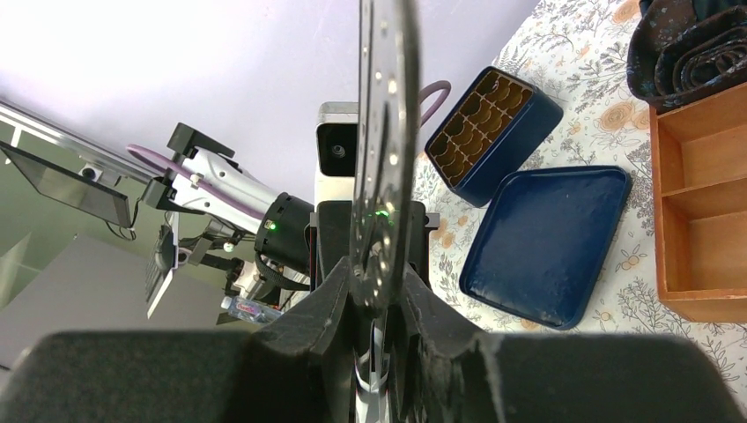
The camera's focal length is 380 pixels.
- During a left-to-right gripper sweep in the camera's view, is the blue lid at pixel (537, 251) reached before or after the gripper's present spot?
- After.
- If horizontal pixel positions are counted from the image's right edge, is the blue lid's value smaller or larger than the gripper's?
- Smaller.
